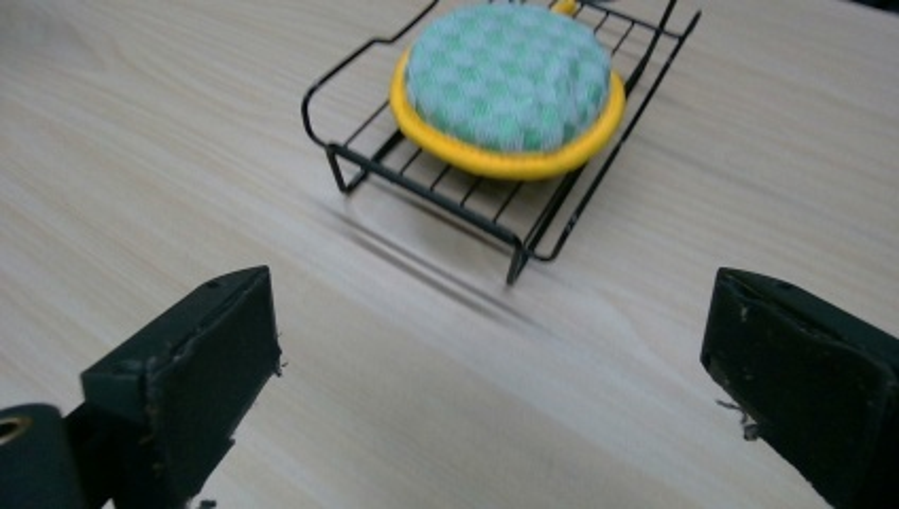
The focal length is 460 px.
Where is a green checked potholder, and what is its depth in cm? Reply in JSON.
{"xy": [507, 68], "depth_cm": 22.3}
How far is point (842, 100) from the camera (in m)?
0.310
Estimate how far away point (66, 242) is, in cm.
24.8
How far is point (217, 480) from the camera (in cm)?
19.1
